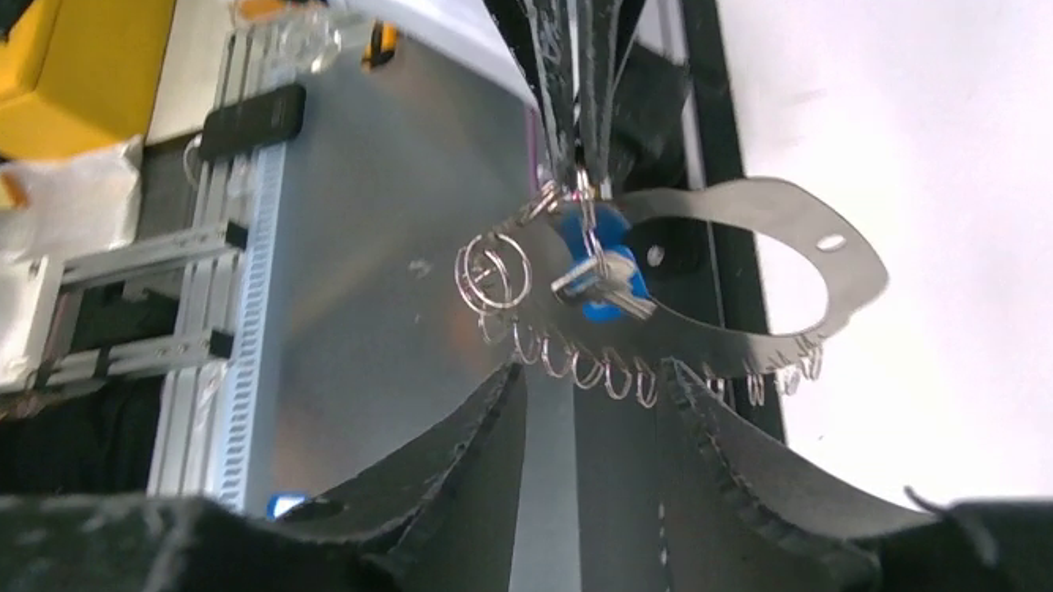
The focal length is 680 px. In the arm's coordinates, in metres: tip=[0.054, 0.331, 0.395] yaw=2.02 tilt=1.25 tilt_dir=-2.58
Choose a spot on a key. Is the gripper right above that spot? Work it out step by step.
Key: at (602, 278)
Spot straight below the gripper: (772, 490)
Gap right in the picture ≈ -0.006 m
Gap up in the picture ≈ 0.033 m
Picture right, in the arm's axes = (cos(yaw), sin(yaw)) = (cos(2.02), sin(2.02)) = (-0.434, 0.901)
Picture up, in the arm's axes = (-sin(yaw), cos(yaw)) = (-0.901, -0.434)
Move = gap right · picture right + gap up · picture up = -0.006 · (-0.434, 0.901) + 0.033 · (-0.901, -0.434) = (-0.027, -0.020) m
New position = tip + move = (0.054, 0.331) + (-0.027, -0.020) = (0.027, 0.311) m
Length of the move = √((-0.027)² + (-0.020)²) = 0.034 m
Lined up (within 0.02 m)? 0.034 ≥ 0.02, so no
